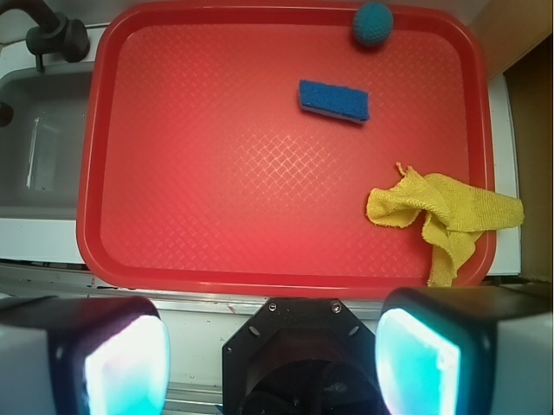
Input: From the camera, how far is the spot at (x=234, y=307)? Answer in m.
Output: 0.312 metres
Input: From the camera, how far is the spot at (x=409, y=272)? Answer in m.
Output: 0.304 metres
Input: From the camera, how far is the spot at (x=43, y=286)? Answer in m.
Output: 0.327 metres
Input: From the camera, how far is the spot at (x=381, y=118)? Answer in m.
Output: 0.317 metres
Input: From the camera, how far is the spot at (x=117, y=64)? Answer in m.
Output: 0.332 metres
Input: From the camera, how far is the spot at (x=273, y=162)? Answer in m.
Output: 0.315 metres
